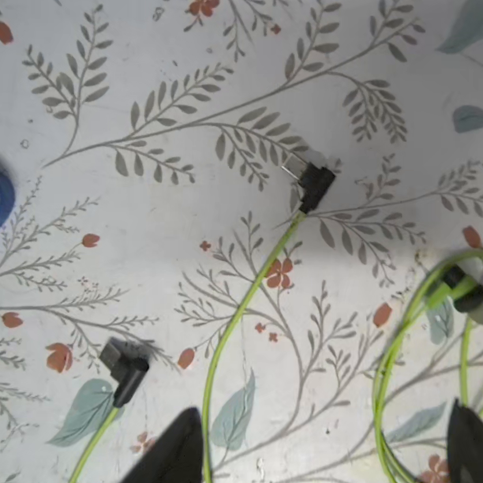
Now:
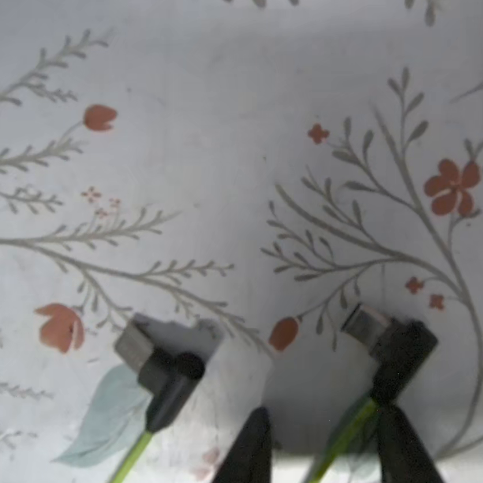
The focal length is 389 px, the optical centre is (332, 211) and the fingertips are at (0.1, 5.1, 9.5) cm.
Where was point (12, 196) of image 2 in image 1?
[40, 282]
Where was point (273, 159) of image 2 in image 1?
[181, 259]
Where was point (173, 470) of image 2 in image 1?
[119, 447]
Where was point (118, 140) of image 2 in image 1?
[99, 251]
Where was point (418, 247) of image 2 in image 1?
[261, 306]
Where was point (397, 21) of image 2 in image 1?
[244, 189]
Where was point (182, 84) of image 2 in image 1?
[134, 222]
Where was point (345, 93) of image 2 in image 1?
[219, 225]
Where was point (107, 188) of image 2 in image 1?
[91, 277]
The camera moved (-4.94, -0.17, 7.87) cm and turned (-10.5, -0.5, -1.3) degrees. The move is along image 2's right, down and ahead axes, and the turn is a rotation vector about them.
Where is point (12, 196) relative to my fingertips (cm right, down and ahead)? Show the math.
Same point in image 1: (40, 282)
Lens distortion: small
Corrected for the turn = (40, 282) rotated by (10.5, 0.5, 1.3) degrees = (49, 203)
Parallax in x = 49 − 12 = 37 px
Pixels from centre = 49 − 332 = -283 px
Depth = (focal length × move right − pixels from centre × move ahead) / parallax = (389 × (-4.94) − (-283) × 7.87) / 37 = (-1921.66 − (-2227.21)) / 37 = 305.55 / 37 = 8.3 cm
Right of the camera = (x − centre x) × depth / focal length = (12 − 332) × 8.3 / 389 = -6.8 cm
Down from the camera = (y − centre y) × depth / focal length = (196 − 211) × 8.3 / 389 = -0.3 cm
From the fingertips = (right, down, depth) − fingertips = (-6.8, -0.3, 8.3) − (0.1, 5.1, 9.5) = (-6.9, -5.4, -1.2) cm
If I closed now, would that point be between the fingertips? no
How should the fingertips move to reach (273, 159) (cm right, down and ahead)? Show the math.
Same point in image 1: (181, 259)
Lens distortion: small
Corrected for the turn = (181, 259) rotated by (10.5, 0.5, 1.3) degrees = (185, 184)
Parallax in x = 185 − 273 = -88 px
Pixels from centre = 185 − 332 = -147 px
Depth = (focal length × move right − pixels from centre × move ahead) / parallax = (389 × (-4.94) − (-147) × 7.87) / (-88) = (-1921.66 − (-1156.89)) / (-88) = -764.77 / (-88) = 8.7 cm
Right of the camera = (x − centre x) × depth / focal length = (273 − 332) × 8.7 / 389 = -1.3 cm
Down from the camera = (y − centre y) × depth / focal length = (159 − 211) × 8.7 / 389 = -1.2 cm
From the fingertips = (right, down, depth) − fingertips = (-1.3, -1.2, 8.7) − (0.1, 5.1, 9.5) = (-1.4, -6.3, -0.8) cm
If I closed now, would that point be between the fingertips? no
